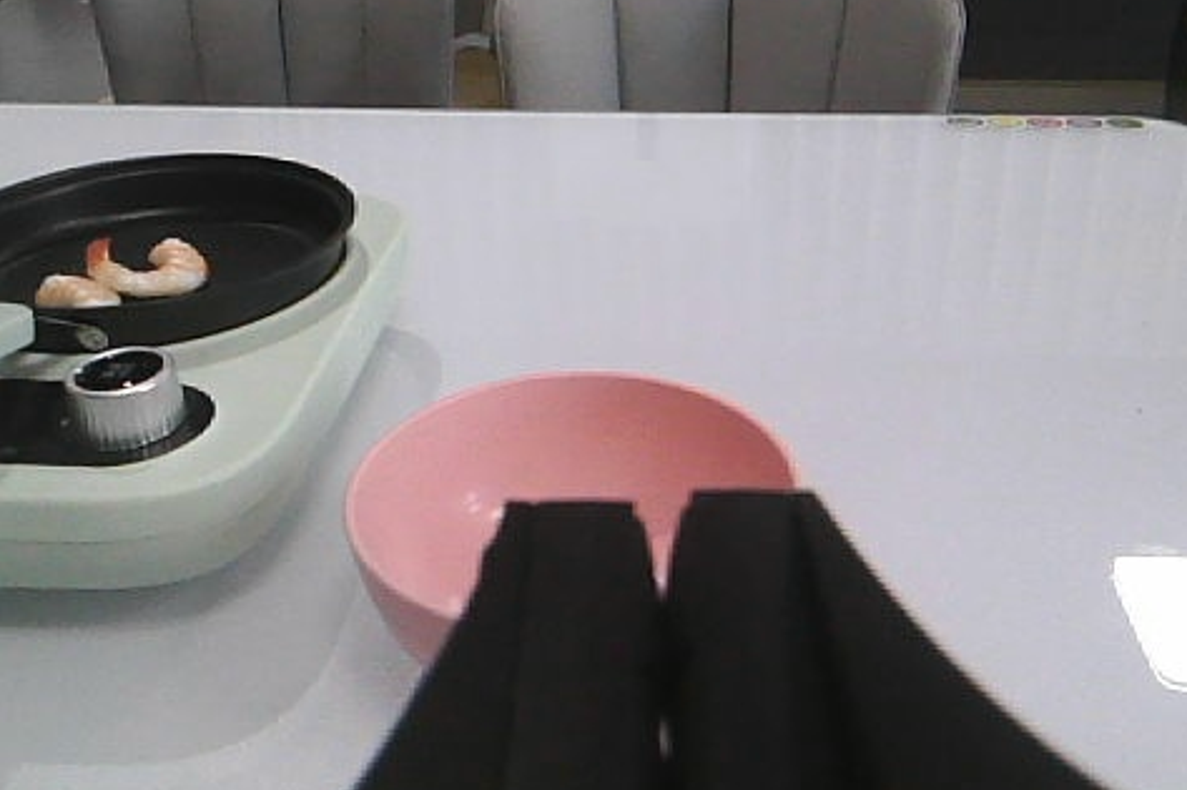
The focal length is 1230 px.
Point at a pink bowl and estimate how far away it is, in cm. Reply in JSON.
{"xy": [648, 442], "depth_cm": 41.2}
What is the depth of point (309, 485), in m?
0.460
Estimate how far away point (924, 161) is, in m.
0.804
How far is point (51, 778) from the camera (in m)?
0.338
